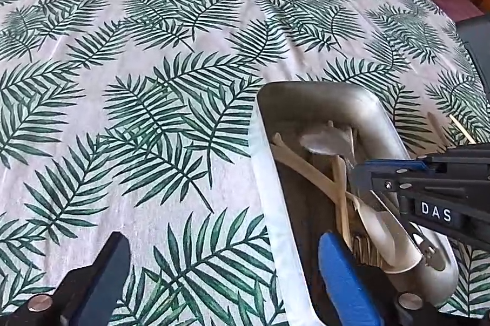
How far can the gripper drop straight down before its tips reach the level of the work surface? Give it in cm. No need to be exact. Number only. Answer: 11
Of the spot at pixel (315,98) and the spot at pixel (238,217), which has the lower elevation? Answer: spot at pixel (238,217)
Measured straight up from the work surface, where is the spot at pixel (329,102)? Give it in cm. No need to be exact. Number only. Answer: 3
